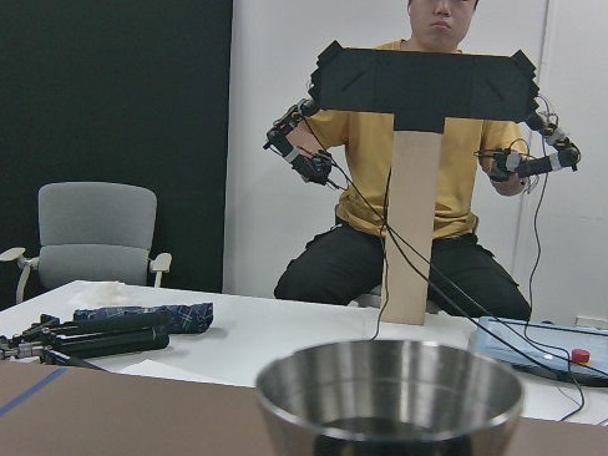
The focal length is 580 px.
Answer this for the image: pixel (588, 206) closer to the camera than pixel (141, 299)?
nope

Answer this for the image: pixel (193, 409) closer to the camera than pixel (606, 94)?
yep

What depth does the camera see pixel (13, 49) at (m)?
2.33 meters

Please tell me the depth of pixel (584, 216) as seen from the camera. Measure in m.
2.34 meters

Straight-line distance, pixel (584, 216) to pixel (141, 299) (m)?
1.87 meters

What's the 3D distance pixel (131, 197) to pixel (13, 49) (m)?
0.73 meters

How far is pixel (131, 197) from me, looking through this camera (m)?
2.30 meters

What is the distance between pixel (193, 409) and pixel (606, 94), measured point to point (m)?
2.25 meters

